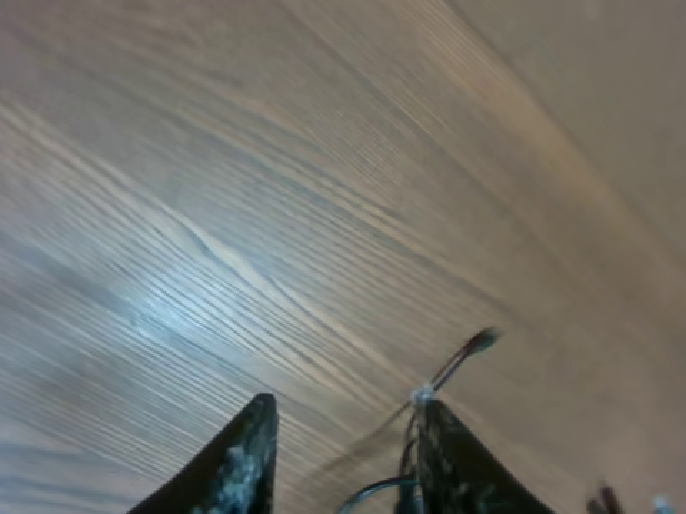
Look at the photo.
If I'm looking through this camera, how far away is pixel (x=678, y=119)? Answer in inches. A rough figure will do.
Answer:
20 inches
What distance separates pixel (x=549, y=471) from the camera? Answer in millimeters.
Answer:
490 millimeters
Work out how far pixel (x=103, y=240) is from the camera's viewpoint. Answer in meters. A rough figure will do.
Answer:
0.32 meters
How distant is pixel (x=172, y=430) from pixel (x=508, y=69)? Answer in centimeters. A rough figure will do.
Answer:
52 centimeters
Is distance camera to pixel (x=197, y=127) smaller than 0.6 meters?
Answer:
Yes
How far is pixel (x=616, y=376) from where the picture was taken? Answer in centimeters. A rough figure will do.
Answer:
57 centimeters
